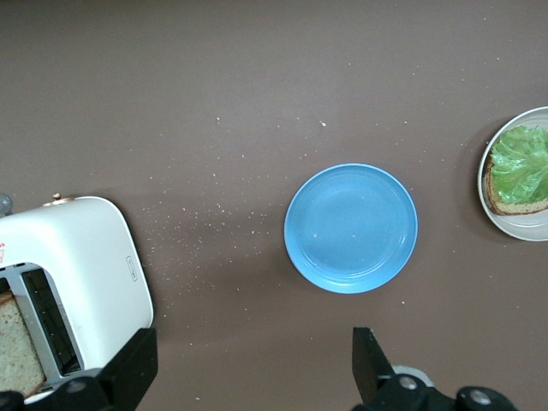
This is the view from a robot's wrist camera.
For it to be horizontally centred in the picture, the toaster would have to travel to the right.
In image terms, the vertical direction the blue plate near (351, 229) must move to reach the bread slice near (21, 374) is down.
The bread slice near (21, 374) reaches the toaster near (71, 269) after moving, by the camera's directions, 0.049 metres right, 0.111 metres up and 0.006 metres forward.
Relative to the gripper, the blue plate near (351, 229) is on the right.
